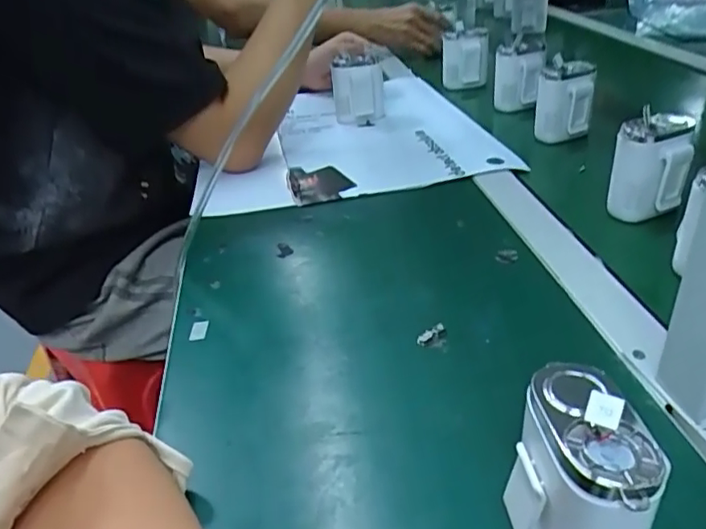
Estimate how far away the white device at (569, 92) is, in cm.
65.9
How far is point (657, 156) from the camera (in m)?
0.481
